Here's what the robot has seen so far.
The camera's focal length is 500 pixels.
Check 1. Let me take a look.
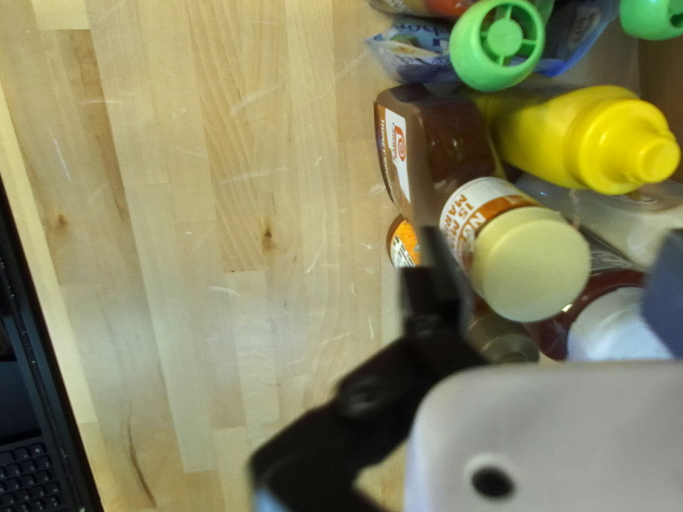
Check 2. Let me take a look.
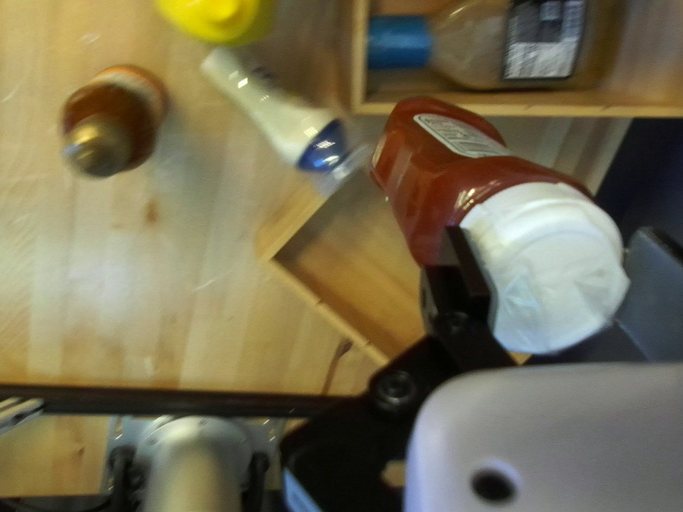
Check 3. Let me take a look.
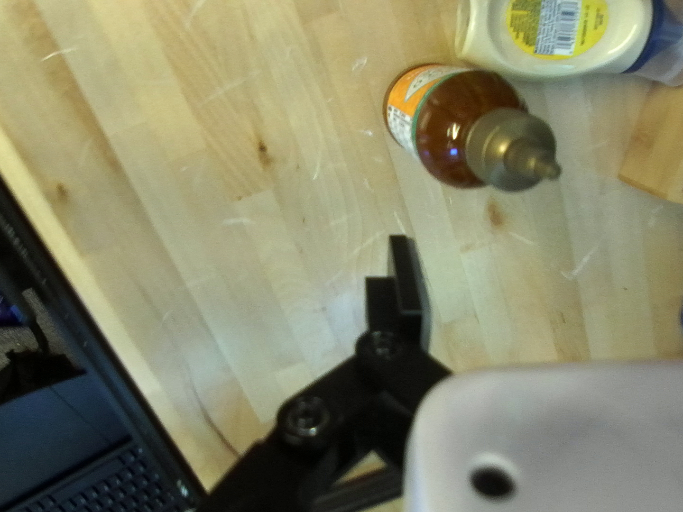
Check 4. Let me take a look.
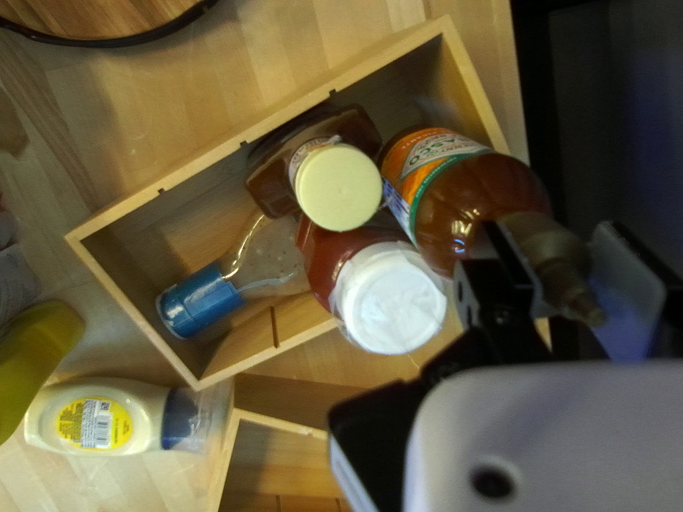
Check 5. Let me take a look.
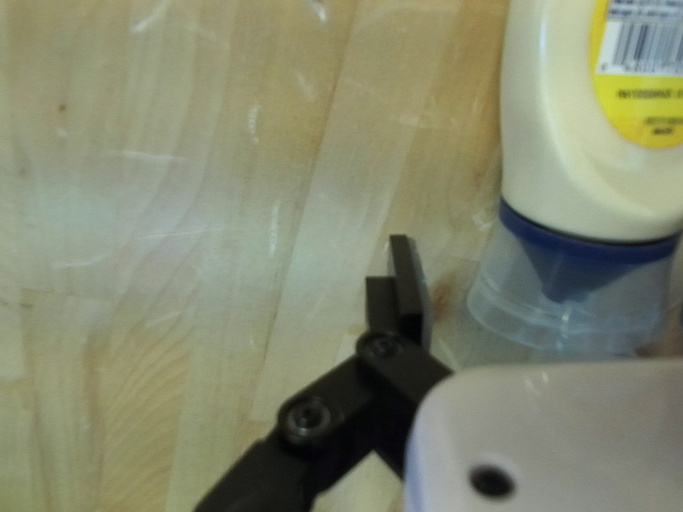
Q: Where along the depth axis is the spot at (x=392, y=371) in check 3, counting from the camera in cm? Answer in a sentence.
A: The depth of the spot at (x=392, y=371) in check 3 is 9.8 cm.
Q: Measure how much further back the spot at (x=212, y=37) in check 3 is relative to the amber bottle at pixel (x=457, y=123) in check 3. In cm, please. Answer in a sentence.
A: Subtracting the depth of the amber bottle at pixel (x=457, y=123) in check 3 from that of the spot at (x=212, y=37) in check 3 gives 8.6 cm.
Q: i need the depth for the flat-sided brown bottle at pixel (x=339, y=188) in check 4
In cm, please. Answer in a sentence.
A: The flat-sided brown bottle at pixel (x=339, y=188) in check 4 sits 20.1 cm from the camera.
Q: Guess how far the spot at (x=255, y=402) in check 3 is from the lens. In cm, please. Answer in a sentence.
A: The spot at (x=255, y=402) in check 3 appears at a camera distance of 41.1 cm.
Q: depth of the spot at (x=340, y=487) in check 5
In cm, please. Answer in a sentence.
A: The spot at (x=340, y=487) in check 5 lies at roughly 25.2 cm from the camera.
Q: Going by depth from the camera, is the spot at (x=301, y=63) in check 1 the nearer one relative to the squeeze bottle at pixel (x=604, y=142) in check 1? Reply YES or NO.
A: NO
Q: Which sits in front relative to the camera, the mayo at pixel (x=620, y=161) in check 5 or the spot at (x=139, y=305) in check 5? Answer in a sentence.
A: Between the mayo at pixel (x=620, y=161) in check 5 and the spot at (x=139, y=305) in check 5, the one closer to the camera is the mayo at pixel (x=620, y=161) in check 5.
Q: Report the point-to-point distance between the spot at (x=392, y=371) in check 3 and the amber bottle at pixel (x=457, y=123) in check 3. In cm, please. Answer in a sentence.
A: A string stretched from the spot at (x=392, y=371) in check 3 to the amber bottle at pixel (x=457, y=123) in check 3 would measure 15.1 cm.
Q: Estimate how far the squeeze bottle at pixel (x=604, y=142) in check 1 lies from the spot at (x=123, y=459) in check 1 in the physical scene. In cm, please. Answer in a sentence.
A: distance from the spot at (x=123, y=459) in check 1 to the squeeze bottle at pixel (x=604, y=142) in check 1 is roughly 41.7 cm
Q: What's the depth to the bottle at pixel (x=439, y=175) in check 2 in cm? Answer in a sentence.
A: Relative to the camera, the bottle at pixel (x=439, y=175) in check 2 sits at a depth of 18.1 cm.
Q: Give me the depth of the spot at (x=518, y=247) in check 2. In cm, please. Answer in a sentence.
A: The z-distance from the camera to the spot at (x=518, y=247) in check 2 is 14.2 cm.
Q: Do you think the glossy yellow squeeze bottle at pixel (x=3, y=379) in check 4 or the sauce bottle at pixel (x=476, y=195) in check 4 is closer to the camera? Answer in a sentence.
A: Measured from the camera, the closer of the glossy yellow squeeze bottle at pixel (x=3, y=379) in check 4 and the sauce bottle at pixel (x=476, y=195) in check 4 is the sauce bottle.
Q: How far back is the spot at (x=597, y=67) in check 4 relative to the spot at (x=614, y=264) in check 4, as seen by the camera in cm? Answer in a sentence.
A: From the viewpoint, the spot at (x=597, y=67) in check 4 is farther than the spot at (x=614, y=264) in check 4 by approximately 41.2 cm.
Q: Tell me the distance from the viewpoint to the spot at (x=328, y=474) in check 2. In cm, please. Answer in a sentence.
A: The spot at (x=328, y=474) in check 2 lies at roughly 8.8 cm from the camera.
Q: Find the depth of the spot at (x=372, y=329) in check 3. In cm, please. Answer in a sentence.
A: From the lens, the spot at (x=372, y=329) in check 3 is about 11.4 cm away.
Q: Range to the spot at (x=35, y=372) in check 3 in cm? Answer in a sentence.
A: Measured from the camera, the spot at (x=35, y=372) in check 3 is 137.2 cm away.
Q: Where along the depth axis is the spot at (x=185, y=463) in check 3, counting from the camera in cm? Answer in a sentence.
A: The distance from the camera to the spot at (x=185, y=463) in check 3 is 43.4 cm.
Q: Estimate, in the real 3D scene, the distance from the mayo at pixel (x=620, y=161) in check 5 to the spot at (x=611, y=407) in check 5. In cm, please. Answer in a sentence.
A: Between the mayo at pixel (x=620, y=161) in check 5 and the spot at (x=611, y=407) in check 5, the distance is 8.1 cm.
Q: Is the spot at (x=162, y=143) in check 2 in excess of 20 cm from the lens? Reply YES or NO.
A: YES
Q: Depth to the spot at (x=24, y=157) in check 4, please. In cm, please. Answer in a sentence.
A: The distance between the lens and the spot at (x=24, y=157) in check 4 is 36.8 cm.
